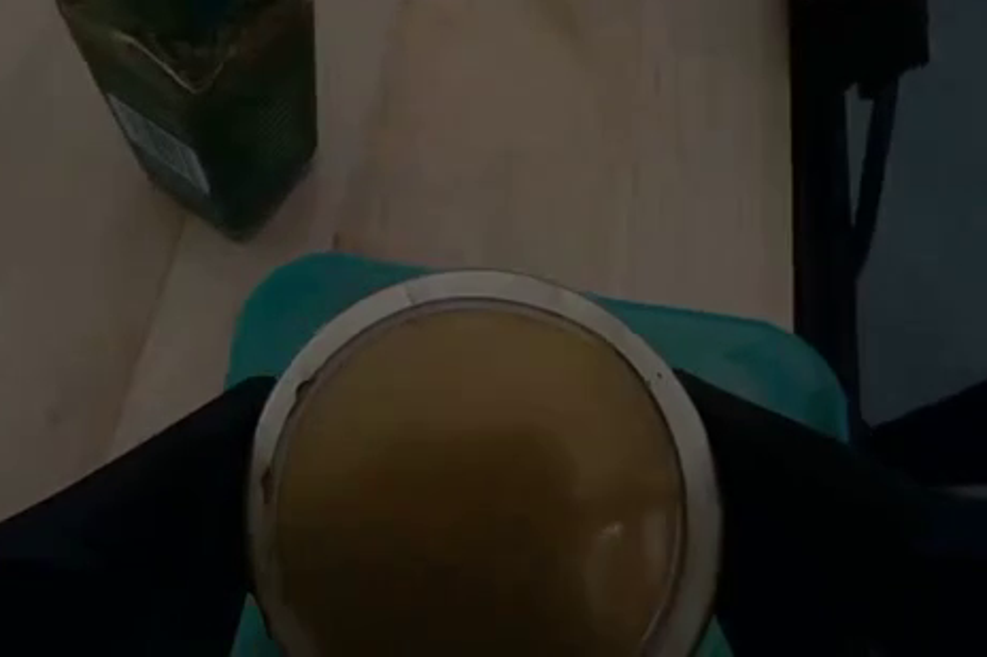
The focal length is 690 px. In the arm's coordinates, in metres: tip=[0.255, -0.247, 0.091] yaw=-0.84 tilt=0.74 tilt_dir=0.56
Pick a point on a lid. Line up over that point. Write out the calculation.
Lid: pixel (486, 507)
Going straight down, the gripper lands at: (461, 400)
Error right in the image: about -0.004 m
Error up in the image: about -0.018 m
Image right, in the arm's axes = (cos(yaw), sin(yaw)) = (cos(-0.84), sin(-0.84)) = (0.667, -0.745)
Image up, in the arm's axes = (-sin(yaw), cos(yaw)) = (0.745, 0.667)
Move = error right * image right + error up * image up = -0.004 * (0.667, -0.745) + (-0.018) * (0.745, 0.667) = (-0.016, -0.009) m
Target = tip + move = (0.255, -0.247) + (-0.016, -0.009) = (0.239, -0.256) m
Distance to move = sqrt((-0.016)^2 + (-0.009)^2) = 0.018 m
Already lined up (within 0.02 m)? 0.018 < 0.02, so yes
